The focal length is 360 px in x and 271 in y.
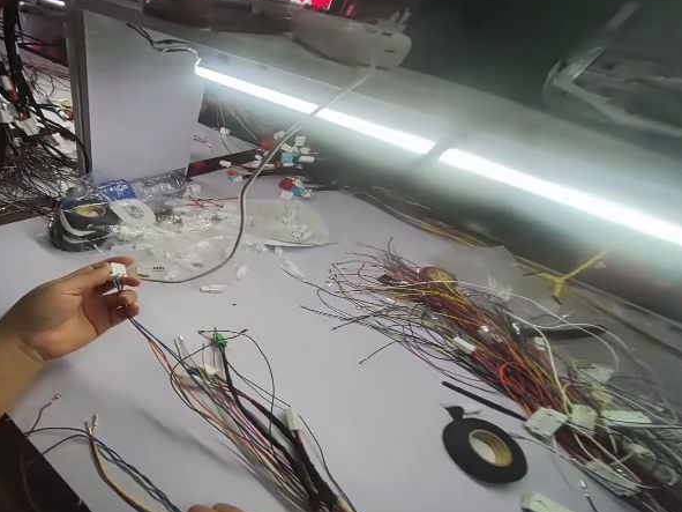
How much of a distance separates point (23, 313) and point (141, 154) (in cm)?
48.7

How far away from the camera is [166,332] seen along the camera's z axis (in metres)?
0.394

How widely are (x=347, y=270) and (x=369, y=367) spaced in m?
0.222

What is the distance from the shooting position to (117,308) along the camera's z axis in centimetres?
31.0

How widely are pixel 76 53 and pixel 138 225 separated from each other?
30.3 cm

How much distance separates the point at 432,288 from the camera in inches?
24.69

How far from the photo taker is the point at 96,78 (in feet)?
1.391

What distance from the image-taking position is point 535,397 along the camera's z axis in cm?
54.1

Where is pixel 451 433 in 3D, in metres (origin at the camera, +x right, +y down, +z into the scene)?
(0.111, 0.254, 0.449)

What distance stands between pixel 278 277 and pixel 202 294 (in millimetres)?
129

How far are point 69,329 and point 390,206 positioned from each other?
0.782 meters

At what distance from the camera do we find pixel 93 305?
0.295m

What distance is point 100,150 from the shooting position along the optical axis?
50.8 cm

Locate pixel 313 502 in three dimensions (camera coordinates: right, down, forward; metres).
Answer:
(-0.023, 0.278, 0.311)

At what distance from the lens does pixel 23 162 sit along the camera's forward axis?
52.0 cm

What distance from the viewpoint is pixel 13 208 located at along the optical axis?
45.4 cm

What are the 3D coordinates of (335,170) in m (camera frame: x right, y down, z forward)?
(-0.020, -0.269, 0.927)
